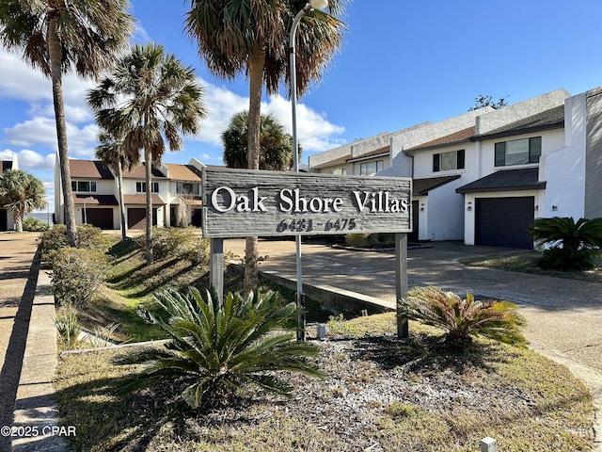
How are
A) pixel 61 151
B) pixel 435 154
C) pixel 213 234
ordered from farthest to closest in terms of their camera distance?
pixel 435 154 → pixel 61 151 → pixel 213 234

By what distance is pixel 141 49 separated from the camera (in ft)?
49.2

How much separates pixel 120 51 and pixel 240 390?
13940 millimetres

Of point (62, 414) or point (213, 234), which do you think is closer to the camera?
point (62, 414)

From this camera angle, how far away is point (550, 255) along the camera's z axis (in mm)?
11883

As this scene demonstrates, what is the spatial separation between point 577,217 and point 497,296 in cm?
1092

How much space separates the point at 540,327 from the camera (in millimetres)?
6309

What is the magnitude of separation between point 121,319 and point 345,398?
6.90 metres

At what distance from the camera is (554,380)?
401cm

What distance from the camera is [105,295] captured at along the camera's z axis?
406 inches

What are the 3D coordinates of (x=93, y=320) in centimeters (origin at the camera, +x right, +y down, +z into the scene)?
(-434, 198, 785)

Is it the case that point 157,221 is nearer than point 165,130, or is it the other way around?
point 165,130

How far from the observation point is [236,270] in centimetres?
1248

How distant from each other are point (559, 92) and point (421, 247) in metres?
14.2

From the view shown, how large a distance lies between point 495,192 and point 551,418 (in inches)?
680

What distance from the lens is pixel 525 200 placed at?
17.6m

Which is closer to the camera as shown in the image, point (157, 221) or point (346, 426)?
point (346, 426)

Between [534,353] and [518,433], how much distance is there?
7.09ft

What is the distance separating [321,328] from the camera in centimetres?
524

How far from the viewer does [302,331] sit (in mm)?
5016

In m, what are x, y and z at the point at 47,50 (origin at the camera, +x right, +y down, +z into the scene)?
(-8.88, -6.14, 13.15)

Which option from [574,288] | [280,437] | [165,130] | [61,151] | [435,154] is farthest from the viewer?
[435,154]

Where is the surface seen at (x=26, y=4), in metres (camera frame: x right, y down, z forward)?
(-7.45, -6.02, 10.20)
